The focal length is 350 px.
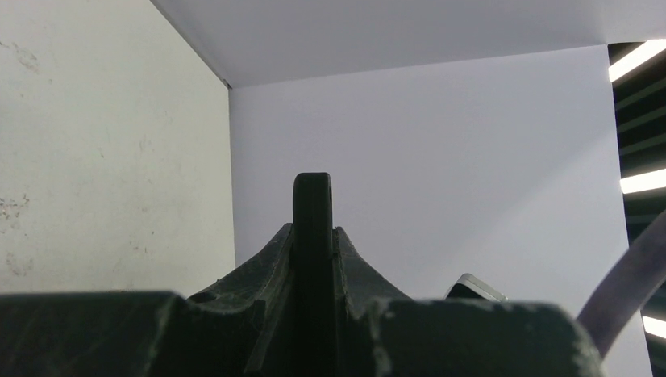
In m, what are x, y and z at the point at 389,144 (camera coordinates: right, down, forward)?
(0.140, -0.109, 0.863)

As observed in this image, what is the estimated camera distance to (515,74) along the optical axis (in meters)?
0.866

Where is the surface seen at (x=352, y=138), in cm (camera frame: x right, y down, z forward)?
(4.9, -12.4, 87.2)

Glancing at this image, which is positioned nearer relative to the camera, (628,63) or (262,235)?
(262,235)

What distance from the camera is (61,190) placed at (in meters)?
0.341

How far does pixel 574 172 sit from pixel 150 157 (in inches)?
35.30

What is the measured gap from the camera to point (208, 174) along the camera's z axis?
0.690m

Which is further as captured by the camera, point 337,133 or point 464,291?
point 337,133

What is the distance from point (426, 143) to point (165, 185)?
1.949 feet

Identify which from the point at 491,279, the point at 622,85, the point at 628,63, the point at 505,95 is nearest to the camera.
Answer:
the point at 491,279

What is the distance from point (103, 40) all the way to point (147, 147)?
0.143 m

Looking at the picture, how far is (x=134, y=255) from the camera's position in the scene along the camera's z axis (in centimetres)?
44.0

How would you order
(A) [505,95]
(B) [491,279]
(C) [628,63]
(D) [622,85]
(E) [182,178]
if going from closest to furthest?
(E) [182,178] → (B) [491,279] → (A) [505,95] → (C) [628,63] → (D) [622,85]

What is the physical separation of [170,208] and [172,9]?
1.188 ft

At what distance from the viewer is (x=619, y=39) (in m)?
0.813

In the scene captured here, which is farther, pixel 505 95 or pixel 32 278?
pixel 505 95

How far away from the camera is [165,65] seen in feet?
1.869

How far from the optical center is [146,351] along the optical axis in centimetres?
3.2

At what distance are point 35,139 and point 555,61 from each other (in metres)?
1.025

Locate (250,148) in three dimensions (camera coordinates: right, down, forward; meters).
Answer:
(-0.210, -0.100, 0.886)

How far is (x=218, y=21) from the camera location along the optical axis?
0.664 meters

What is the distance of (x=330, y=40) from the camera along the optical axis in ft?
2.461

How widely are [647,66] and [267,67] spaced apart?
7.065 feet
